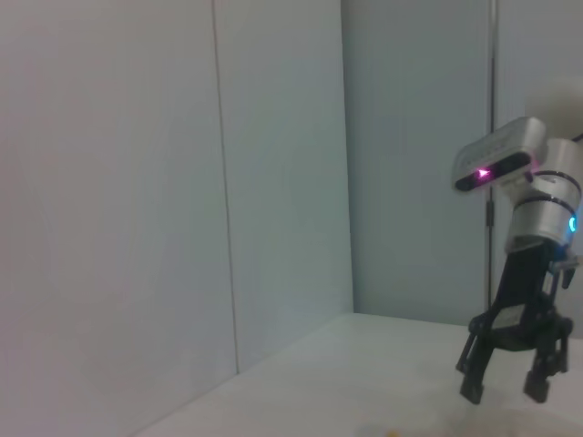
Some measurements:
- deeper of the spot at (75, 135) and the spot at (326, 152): The spot at (326, 152)
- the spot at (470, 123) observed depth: 994 mm
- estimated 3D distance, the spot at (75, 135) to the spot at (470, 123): 690 mm
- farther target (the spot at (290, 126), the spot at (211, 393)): The spot at (290, 126)
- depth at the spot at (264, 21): 869 mm
